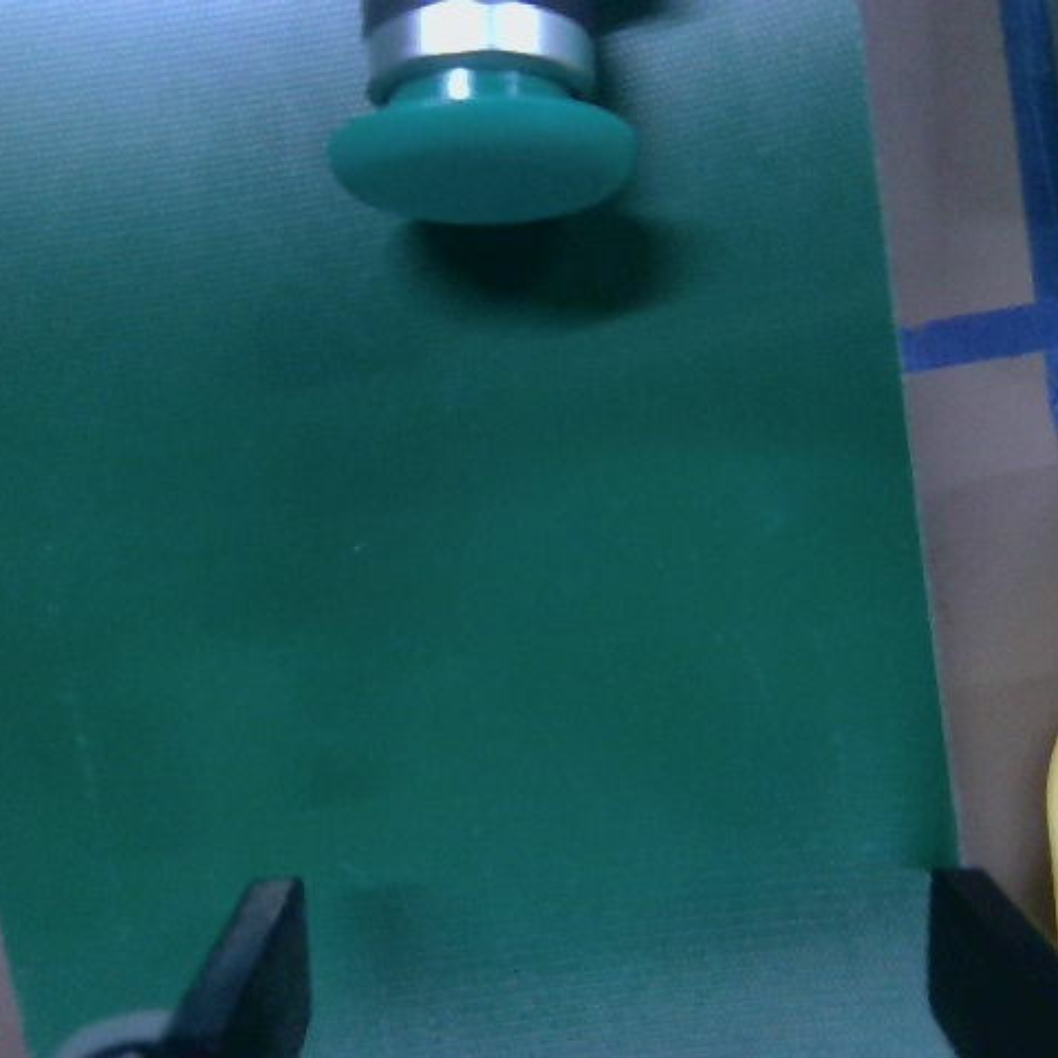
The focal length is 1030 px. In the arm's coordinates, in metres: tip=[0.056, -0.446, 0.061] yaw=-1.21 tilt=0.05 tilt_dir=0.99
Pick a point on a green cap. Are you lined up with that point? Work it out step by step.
Green cap: pixel (481, 144)
Going straight down, the gripper lands at: (611, 898)
Gap right in the image ≈ -0.015 m
Gap up in the image ≈ 0.107 m
Image right, in the arm's axes = (cos(yaw), sin(yaw)) = (cos(-1.21), sin(-1.21)) = (0.353, -0.936)
Image up, in the arm's axes = (-sin(yaw), cos(yaw)) = (0.936, 0.353)
Move = gap right × image right + gap up × image up = -0.015 × (0.353, -0.936) + 0.107 × (0.936, 0.353) = (0.095, 0.052) m
Target = tip + move = (0.056, -0.446) + (0.095, 0.052) = (0.151, -0.394) m
Distance to move = √(0.095² + 0.052²) = 0.108 m
Lined up (within 0.02 m)? 0.108 ≥ 0.02, so no
